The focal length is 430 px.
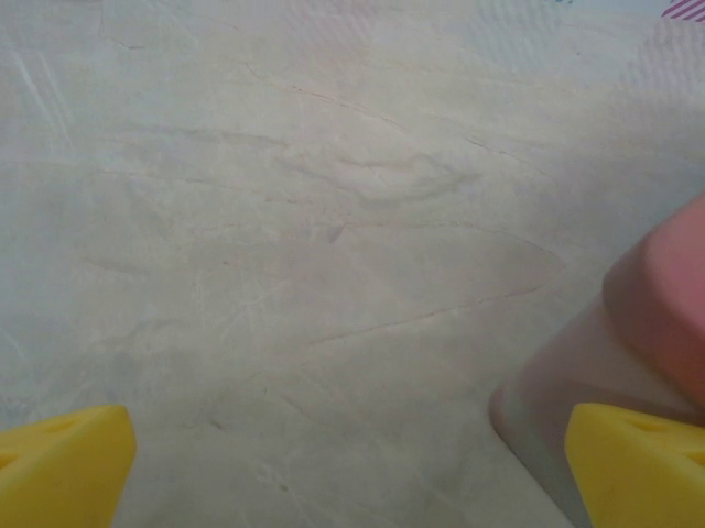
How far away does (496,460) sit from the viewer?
0.137 m

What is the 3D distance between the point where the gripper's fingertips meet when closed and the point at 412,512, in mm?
53

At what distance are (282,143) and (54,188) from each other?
0.338 ft

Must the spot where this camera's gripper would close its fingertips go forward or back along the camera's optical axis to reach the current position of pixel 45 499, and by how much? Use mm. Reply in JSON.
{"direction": "back", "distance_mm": 24}

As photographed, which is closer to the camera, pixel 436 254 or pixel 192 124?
pixel 436 254

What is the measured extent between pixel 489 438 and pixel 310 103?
190 millimetres

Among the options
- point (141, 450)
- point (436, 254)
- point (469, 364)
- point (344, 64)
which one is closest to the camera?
point (141, 450)

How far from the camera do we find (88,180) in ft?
0.618

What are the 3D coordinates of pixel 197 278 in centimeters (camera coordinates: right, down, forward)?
(-5.7, 0.5, 16.5)

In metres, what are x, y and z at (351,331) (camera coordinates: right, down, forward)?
(0.002, 0.024, 0.159)

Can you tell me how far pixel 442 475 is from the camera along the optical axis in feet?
0.436

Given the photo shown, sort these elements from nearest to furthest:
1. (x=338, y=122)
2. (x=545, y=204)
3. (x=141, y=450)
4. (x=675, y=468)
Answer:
(x=675, y=468) < (x=141, y=450) < (x=545, y=204) < (x=338, y=122)

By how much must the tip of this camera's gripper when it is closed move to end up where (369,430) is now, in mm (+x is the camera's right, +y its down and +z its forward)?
(7, 18, 46)

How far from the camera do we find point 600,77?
0.978 ft

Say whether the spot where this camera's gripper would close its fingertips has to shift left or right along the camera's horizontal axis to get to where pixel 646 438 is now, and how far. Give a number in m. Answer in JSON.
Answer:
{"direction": "right", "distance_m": 0.050}

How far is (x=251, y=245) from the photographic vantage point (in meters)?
0.177

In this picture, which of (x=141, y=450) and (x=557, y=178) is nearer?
(x=141, y=450)

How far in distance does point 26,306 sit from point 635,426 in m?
0.181

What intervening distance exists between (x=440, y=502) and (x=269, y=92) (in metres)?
0.215

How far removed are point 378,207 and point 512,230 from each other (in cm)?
6.3

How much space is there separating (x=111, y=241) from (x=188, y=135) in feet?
0.232

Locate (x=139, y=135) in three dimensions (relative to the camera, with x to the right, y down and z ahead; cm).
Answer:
(-10.1, -6.3, 21.0)

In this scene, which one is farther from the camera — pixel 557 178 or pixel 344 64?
pixel 344 64

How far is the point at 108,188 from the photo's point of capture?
18.7 cm

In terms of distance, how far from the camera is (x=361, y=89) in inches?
10.02

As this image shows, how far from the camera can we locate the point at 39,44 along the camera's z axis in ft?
0.809

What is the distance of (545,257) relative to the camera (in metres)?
0.191
